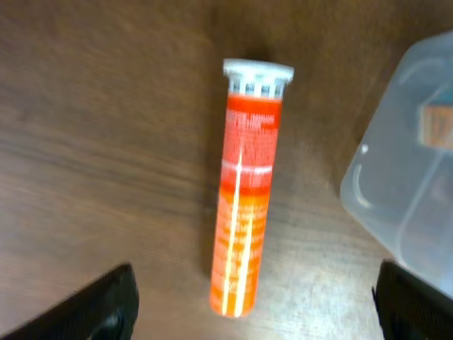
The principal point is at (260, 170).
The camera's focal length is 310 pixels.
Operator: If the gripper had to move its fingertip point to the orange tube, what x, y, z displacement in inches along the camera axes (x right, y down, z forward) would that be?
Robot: [0.1, -3.0, 1.9]
